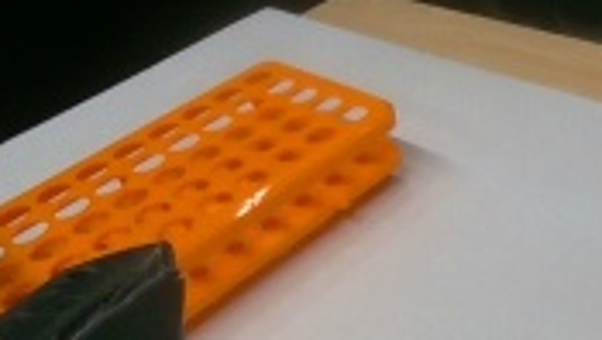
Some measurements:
<question>The spot at (x=314, y=15) vs the spot at (x=342, y=245): is the first one farther from the camera?
Options: Yes | No</question>
<answer>Yes</answer>
<question>The spot at (x=63, y=331) vs the spot at (x=70, y=197): is the first one farther from the camera?
Options: Yes | No</question>
<answer>No</answer>
<question>The spot at (x=245, y=197) vs the spot at (x=514, y=53): is the first one farther from the camera?
Options: No | Yes</question>
<answer>No</answer>
